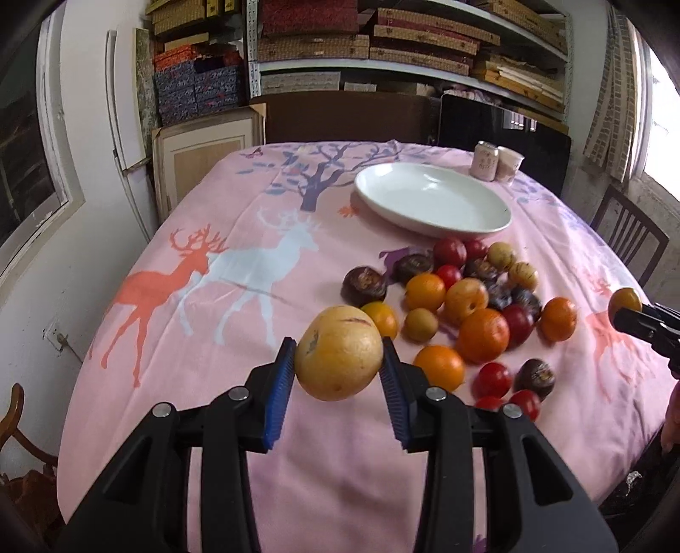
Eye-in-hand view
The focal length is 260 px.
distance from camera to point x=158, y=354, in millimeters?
184 millimeters.

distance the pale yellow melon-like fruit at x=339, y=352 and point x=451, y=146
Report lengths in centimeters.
135.2 centimeters.

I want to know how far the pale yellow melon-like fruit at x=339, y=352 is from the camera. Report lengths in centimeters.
10.0 centimeters.

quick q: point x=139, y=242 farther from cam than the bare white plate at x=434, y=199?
Yes.

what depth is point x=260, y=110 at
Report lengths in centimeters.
102.3 centimeters.

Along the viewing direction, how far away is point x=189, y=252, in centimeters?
29.1 centimeters.

